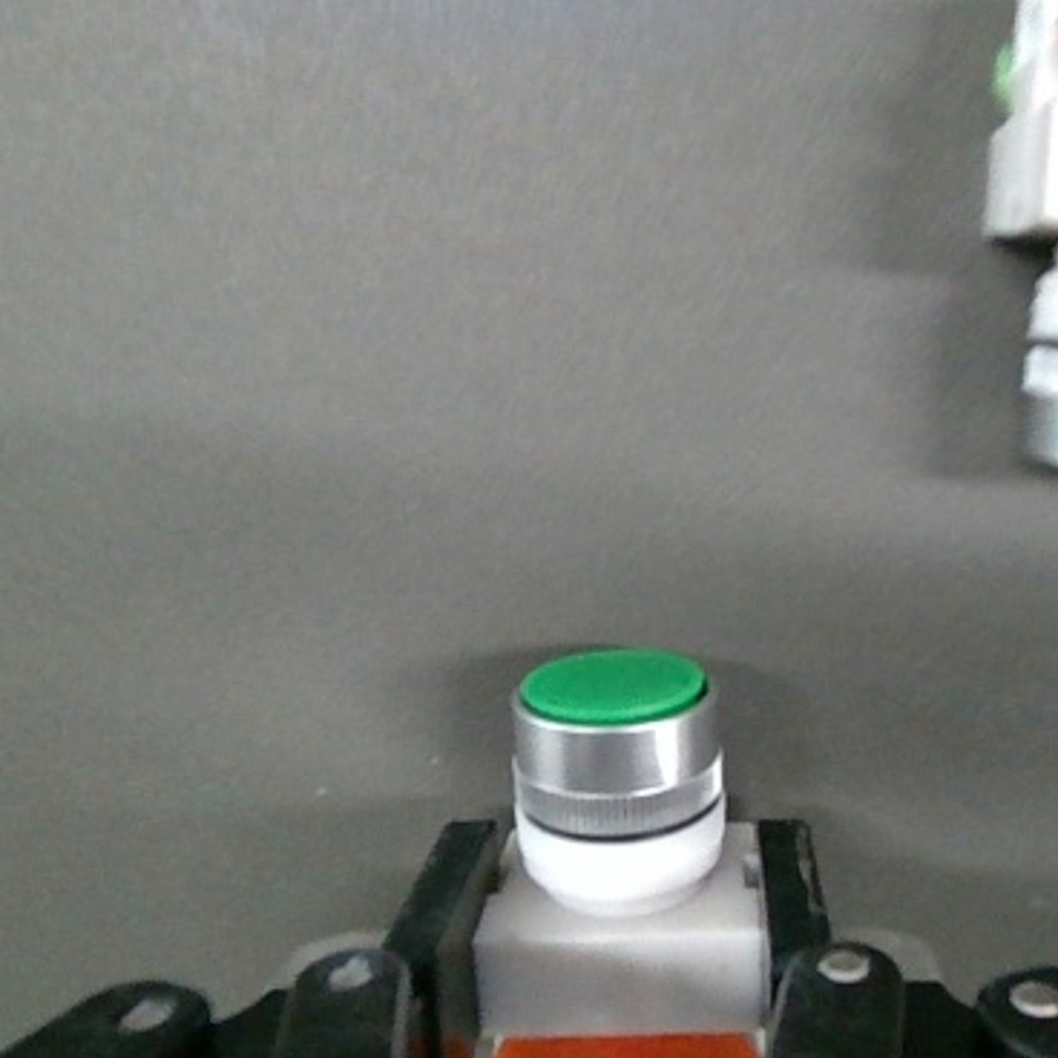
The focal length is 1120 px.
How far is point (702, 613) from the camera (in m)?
0.166
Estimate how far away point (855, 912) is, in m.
0.175
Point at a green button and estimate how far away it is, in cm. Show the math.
Position in the image: (610, 685)
Edges: (521, 688), (705, 688)
Apparent size = 705 - 521 = 184 px
True size ≈ 2.4 cm
Distance from the camera = focal length · true size / apparent size = 1120 · 2.4 / 184 = 14.6 cm
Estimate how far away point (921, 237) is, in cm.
15.5
